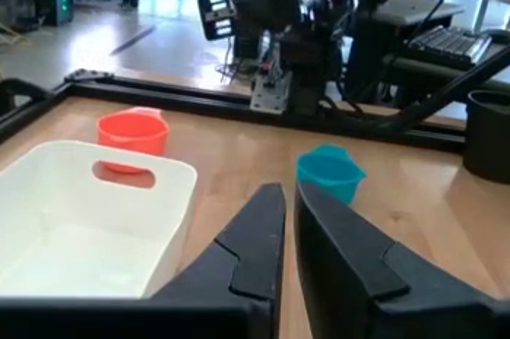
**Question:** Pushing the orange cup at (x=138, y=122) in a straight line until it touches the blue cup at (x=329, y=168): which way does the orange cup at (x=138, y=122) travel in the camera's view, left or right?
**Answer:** Right.

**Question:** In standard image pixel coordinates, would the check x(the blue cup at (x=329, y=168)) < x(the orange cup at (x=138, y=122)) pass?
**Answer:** No.

